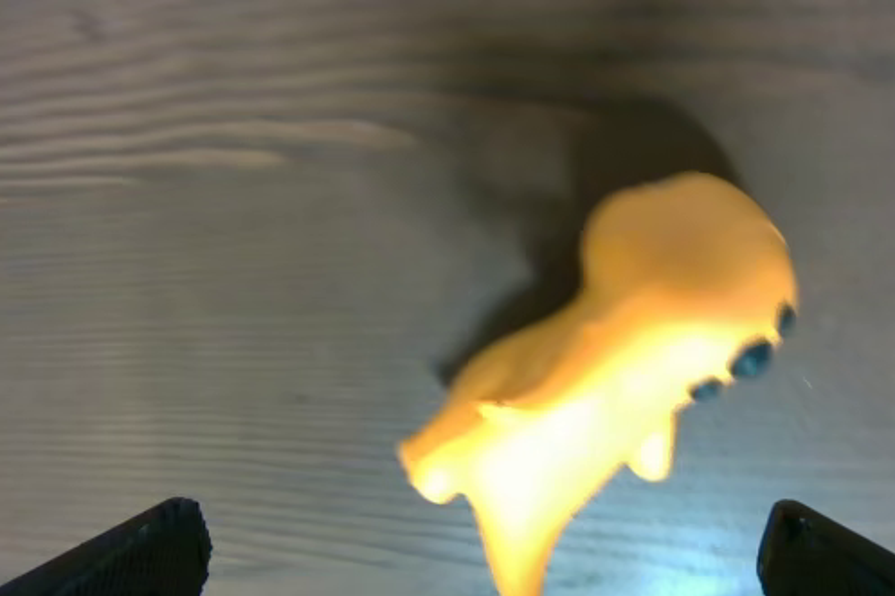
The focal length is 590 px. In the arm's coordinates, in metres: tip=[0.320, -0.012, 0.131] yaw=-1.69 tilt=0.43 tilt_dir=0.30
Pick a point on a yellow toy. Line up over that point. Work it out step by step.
Yellow toy: at (569, 395)
Going straight down, the gripper lands at: (516, 426)
Error right in the picture ≈ 0.015 m
Error up in the picture ≈ 0.011 m
Picture right, in the arm's axes = (cos(yaw), sin(yaw)) = (cos(-1.69), sin(-1.69)) = (-0.119, -0.993)
Picture up, in the arm's axes = (-sin(yaw), cos(yaw)) = (0.993, -0.119)
Move = error right * picture right + error up * picture up = 0.015 * (-0.119, -0.993) + 0.011 * (0.993, -0.119) = (0.009, -0.016) m
Goal = tip + move = (0.320, -0.012) + (0.009, -0.016) = (0.329, -0.028) m
Length of the move = sqrt(0.009^2 + (-0.016)^2) = 0.018 m
Lined up before moving (within 0.02 m)? 0.018 < 0.02, so yes
